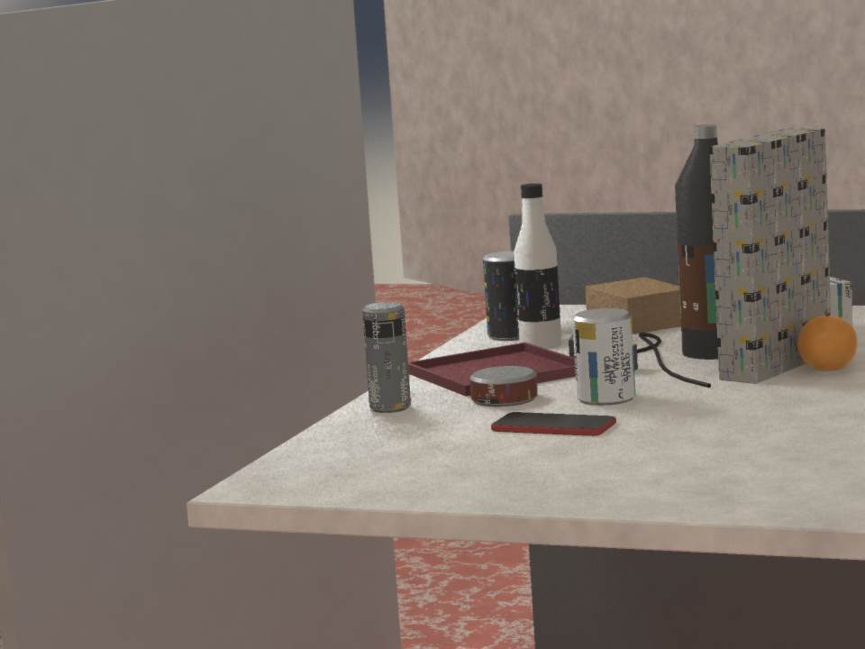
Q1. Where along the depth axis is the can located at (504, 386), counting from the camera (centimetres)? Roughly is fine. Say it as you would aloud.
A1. two hundred fifty-six centimetres

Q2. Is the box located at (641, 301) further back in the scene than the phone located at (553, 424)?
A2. yes

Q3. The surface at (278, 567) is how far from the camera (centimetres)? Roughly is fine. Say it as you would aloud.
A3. three hundred centimetres

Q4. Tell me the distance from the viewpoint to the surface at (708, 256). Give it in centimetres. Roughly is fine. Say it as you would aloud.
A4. two hundred seventy-three centimetres

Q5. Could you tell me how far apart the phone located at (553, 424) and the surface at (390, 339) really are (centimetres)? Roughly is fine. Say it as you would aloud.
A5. twenty-five centimetres

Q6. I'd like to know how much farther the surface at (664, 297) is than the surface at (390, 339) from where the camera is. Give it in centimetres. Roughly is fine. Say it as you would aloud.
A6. forty centimetres

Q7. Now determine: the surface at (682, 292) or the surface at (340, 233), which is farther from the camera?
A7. the surface at (340, 233)

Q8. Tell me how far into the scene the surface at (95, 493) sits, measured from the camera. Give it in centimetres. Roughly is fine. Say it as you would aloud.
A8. two hundred fifty-one centimetres

